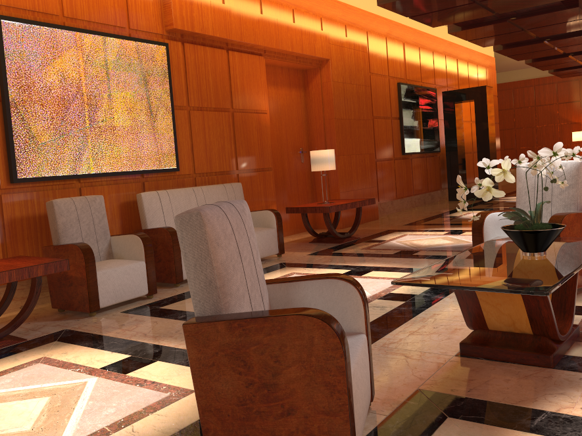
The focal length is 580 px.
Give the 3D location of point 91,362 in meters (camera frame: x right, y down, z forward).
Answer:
(-1.20, 0.88, 3.52)

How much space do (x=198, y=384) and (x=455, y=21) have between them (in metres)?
9.16

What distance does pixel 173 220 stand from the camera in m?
6.15

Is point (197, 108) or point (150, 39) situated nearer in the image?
point (150, 39)

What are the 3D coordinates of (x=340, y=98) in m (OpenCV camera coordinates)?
(0.80, -1.95, 9.48)

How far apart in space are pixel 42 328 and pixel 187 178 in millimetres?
2794

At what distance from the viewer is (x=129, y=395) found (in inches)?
116

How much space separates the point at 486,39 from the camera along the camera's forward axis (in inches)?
455

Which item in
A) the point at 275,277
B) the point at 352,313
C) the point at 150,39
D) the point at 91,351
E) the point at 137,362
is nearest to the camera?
the point at 352,313

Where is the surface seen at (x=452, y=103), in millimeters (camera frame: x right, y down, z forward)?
(3618, -2580, 13095)

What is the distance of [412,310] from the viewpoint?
13.7 feet

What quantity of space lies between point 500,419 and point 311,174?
7.46 metres

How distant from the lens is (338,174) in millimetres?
9404

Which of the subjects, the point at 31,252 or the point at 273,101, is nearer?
the point at 31,252

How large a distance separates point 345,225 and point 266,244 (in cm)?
306

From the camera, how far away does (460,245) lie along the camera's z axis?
271 inches

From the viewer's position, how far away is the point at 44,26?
5.25 m

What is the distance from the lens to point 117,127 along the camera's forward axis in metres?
5.93

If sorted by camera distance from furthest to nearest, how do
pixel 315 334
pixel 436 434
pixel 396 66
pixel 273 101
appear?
pixel 396 66, pixel 273 101, pixel 436 434, pixel 315 334

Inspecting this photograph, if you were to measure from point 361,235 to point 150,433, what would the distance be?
627 centimetres

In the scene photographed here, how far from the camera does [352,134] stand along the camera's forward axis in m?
9.80

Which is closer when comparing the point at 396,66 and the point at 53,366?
the point at 53,366

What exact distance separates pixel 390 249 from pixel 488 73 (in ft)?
38.2
